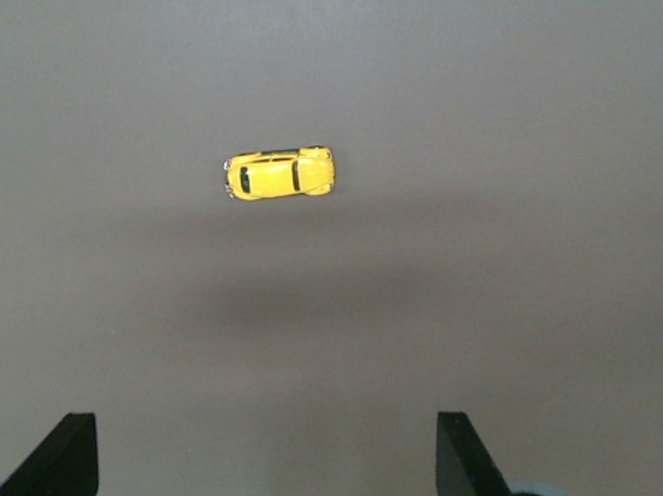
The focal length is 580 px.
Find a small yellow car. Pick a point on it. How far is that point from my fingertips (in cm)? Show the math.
Where the fingertips would meet: at (268, 421), depth ≈ 16.4 cm
Small yellow car: at (302, 171), depth ≈ 56.4 cm
Forward = object depth - fingertip depth = 56.4 - 16.4 = 40.0 cm
Right of the fingertips ≈ 0.8 cm
Down from the fingertips ≈ -9.4 cm
Distance = √(forward² + right² + down²) = √(40.0² + 0.8² + (-9.4)²) = 41.1 cm
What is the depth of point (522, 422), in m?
0.65
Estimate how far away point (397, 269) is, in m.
0.61
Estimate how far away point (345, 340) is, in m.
0.63
